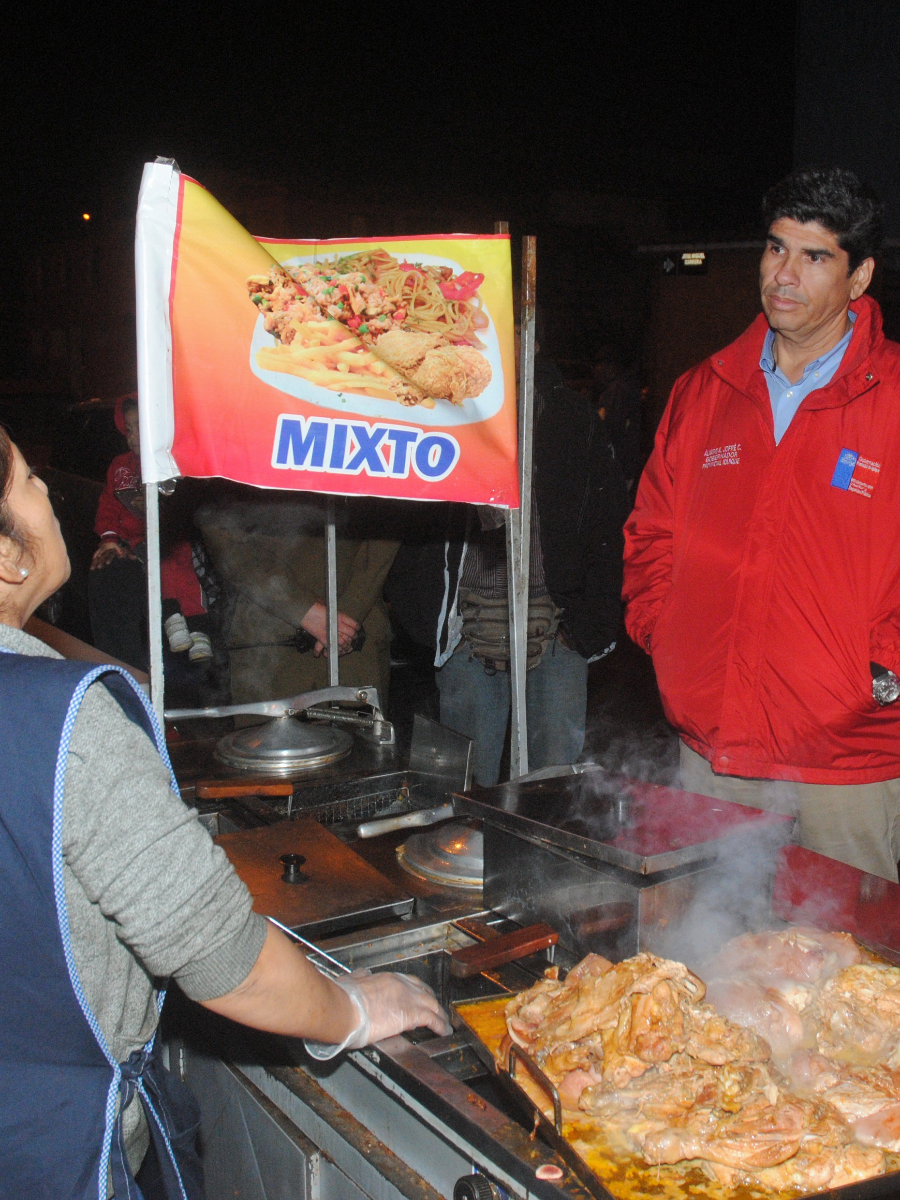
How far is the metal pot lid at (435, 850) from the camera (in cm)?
271.9
